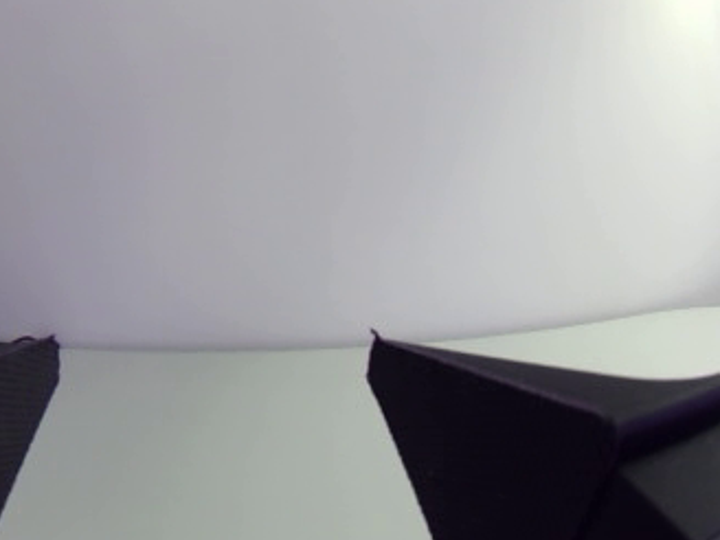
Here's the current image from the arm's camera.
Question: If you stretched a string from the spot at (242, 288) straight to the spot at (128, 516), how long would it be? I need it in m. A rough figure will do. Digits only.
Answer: 0.47

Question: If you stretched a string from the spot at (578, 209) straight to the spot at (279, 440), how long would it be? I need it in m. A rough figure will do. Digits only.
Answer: 0.66

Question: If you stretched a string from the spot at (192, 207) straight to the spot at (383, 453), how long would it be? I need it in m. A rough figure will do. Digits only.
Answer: 0.49

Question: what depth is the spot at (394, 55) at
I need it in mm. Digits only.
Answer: 754

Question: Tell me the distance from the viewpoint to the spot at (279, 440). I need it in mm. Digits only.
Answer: 506

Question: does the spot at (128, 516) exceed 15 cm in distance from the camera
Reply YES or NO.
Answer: YES

